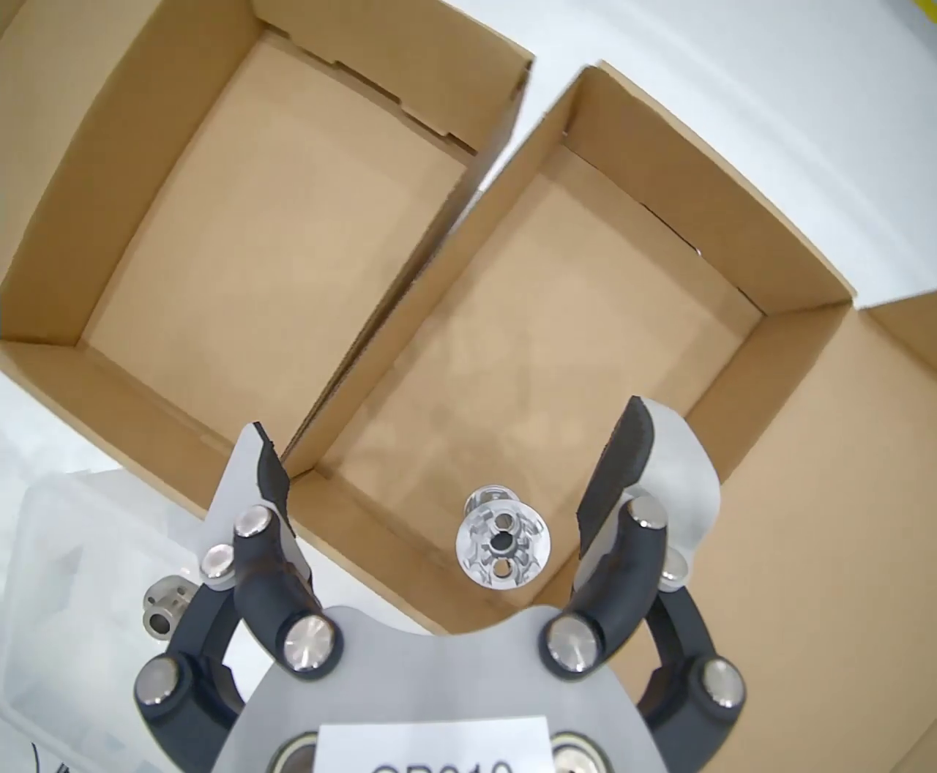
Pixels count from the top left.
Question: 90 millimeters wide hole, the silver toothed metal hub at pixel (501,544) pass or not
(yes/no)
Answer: Yes.

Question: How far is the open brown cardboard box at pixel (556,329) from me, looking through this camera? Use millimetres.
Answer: Approx. 264 millimeters.

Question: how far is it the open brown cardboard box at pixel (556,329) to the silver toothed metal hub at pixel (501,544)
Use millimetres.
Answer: Approx. 153 millimeters.

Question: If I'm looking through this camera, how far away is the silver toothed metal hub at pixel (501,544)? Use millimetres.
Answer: Approx. 215 millimeters.

